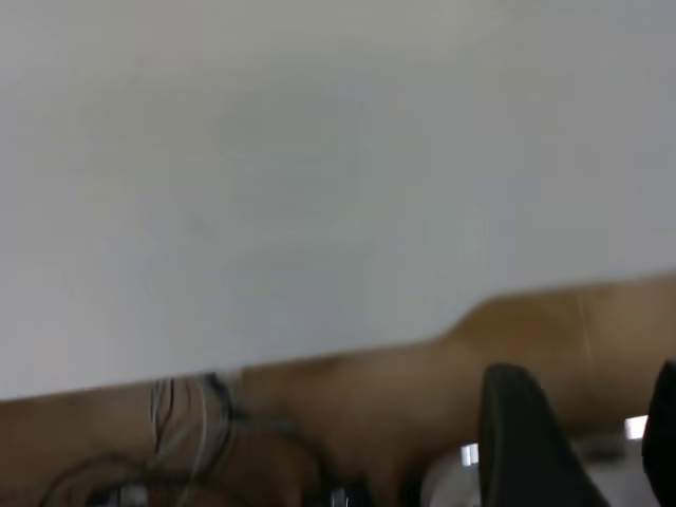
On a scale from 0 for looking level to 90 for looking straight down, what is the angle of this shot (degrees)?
81

